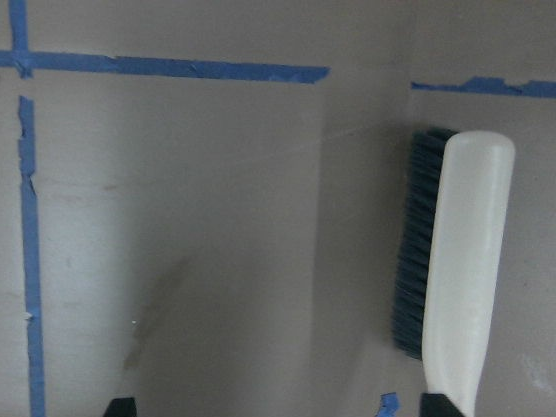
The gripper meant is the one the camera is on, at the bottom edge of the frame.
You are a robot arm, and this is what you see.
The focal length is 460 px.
Input: Tell me how far the end effector's fingertips are from the handle seen at column 479, row 157. In cm, please.
Output: 18 cm.
